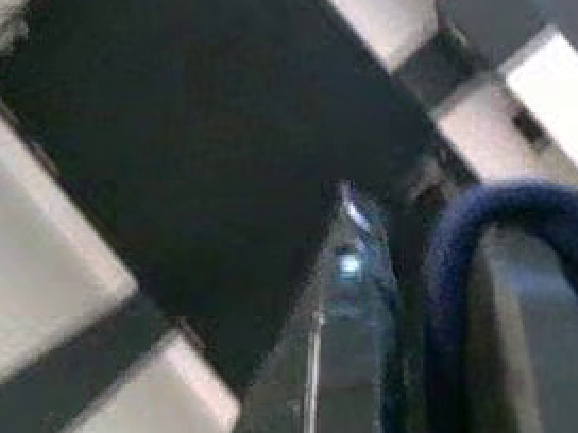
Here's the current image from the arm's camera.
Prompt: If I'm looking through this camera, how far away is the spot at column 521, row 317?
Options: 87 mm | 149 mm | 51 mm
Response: 87 mm

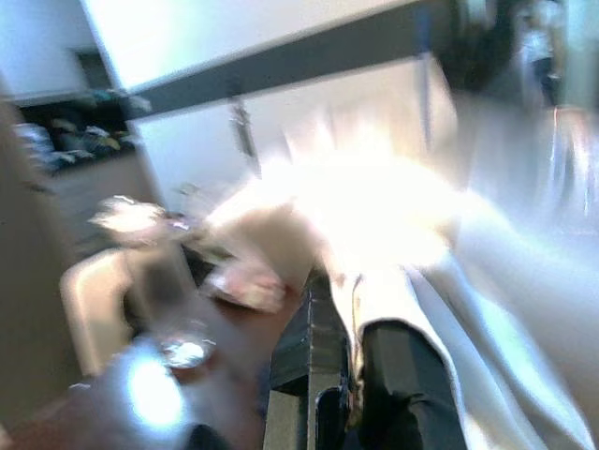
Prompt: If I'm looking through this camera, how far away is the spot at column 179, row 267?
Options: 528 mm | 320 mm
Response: 528 mm

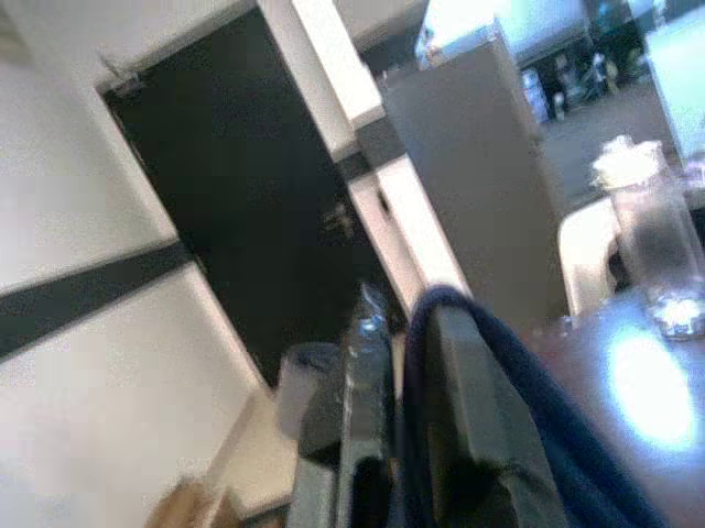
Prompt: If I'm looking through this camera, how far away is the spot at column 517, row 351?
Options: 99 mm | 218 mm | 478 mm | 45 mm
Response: 99 mm

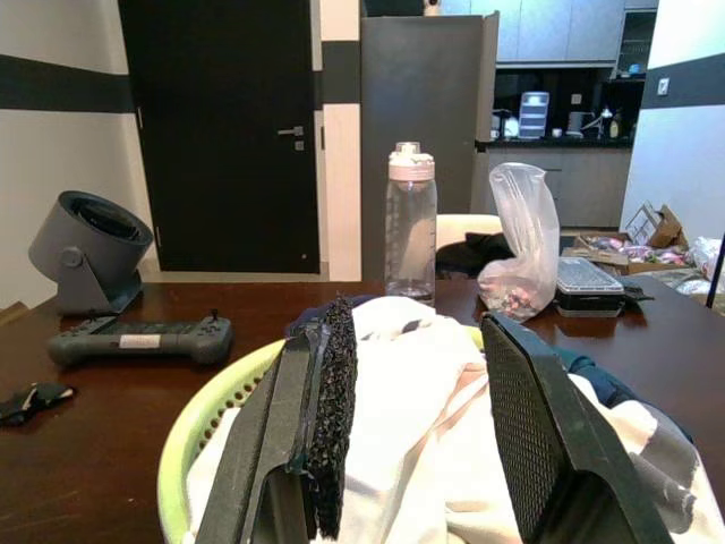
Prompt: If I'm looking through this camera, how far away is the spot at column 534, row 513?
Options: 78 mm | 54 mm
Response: 78 mm

